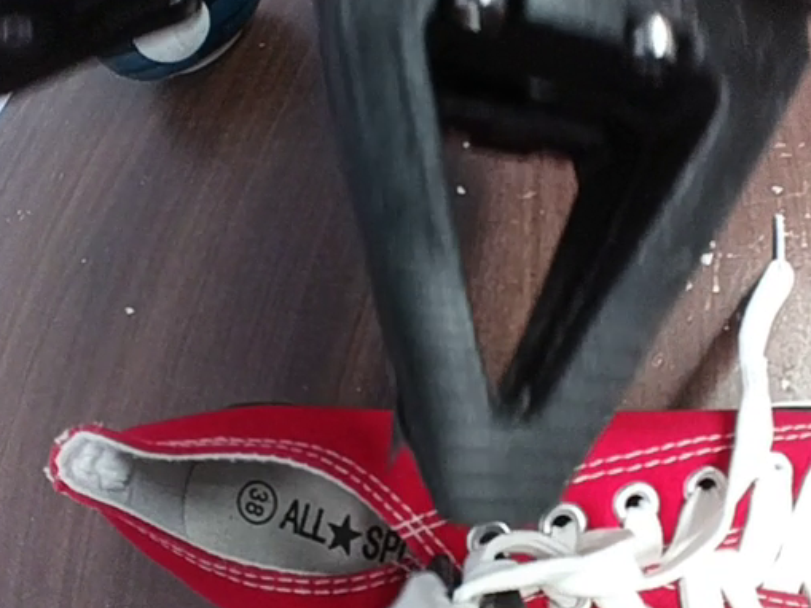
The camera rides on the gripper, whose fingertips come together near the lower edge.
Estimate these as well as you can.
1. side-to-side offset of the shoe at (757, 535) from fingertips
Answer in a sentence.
That's 0.062 m to the right.
